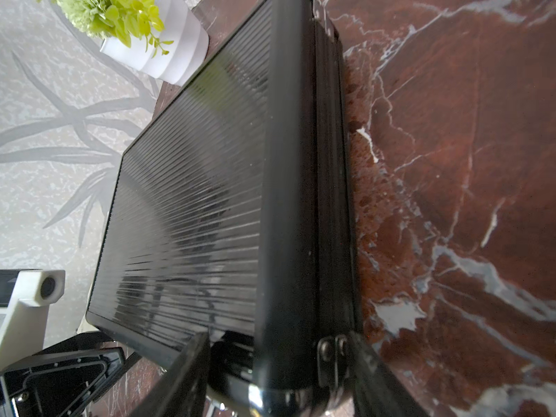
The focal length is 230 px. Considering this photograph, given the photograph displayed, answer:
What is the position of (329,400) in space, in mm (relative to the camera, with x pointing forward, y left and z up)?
(81, -18, -62)

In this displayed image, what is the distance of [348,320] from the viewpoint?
0.10 meters

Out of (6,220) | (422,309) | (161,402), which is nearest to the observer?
(161,402)

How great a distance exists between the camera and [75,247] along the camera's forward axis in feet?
1.70

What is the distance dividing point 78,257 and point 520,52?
0.72 m

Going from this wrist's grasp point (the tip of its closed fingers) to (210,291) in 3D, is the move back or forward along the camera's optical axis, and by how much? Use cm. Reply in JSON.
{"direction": "forward", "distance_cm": 2.0}

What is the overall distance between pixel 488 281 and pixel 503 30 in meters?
0.11

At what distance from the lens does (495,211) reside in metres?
0.10

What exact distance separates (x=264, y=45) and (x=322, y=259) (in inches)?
4.93

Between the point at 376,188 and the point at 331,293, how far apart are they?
2.66 inches

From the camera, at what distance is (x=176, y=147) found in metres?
0.20

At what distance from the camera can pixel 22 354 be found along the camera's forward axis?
0.20 m

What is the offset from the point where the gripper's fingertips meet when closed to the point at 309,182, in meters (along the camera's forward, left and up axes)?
(0.005, -0.014, 0.061)

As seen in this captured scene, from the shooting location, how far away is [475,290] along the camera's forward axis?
0.318 feet

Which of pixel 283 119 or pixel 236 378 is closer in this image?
pixel 236 378

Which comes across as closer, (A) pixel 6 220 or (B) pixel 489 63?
(B) pixel 489 63

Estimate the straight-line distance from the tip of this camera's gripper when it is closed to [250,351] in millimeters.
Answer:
13

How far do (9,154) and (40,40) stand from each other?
8.09 inches

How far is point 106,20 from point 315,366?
0.36m

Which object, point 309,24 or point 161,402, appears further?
point 309,24

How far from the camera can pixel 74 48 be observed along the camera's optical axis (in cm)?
46.3

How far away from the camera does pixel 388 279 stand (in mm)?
120

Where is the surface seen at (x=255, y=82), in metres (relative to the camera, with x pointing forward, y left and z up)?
(0.139, 0.013, 0.069)

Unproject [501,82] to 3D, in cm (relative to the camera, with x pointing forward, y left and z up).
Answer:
(10.7, -10.1, 5.3)

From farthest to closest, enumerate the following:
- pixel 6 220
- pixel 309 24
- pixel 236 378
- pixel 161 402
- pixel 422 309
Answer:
1. pixel 6 220
2. pixel 309 24
3. pixel 422 309
4. pixel 236 378
5. pixel 161 402

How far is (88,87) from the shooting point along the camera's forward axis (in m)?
0.49

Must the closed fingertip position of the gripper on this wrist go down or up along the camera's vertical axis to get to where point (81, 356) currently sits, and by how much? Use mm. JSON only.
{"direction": "down", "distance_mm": 66}
